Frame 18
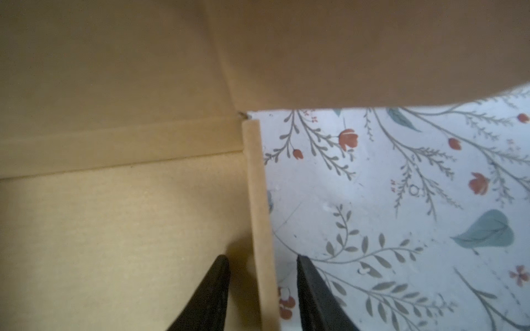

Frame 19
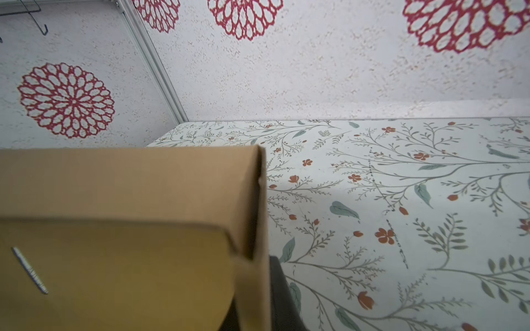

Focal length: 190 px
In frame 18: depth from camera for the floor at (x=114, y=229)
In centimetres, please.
10.2
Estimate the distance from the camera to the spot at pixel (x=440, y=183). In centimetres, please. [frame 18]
10.7
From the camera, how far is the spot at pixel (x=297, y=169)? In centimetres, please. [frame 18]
10.7
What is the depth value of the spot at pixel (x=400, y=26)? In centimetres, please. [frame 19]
29.9
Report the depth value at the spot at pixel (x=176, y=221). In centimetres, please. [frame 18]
10.3
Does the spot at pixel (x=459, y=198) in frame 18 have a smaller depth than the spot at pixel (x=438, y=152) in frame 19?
Yes
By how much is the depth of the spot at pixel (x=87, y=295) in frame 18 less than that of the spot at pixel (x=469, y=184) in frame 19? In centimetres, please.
10.0
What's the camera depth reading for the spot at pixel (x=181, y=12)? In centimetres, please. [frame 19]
47.3
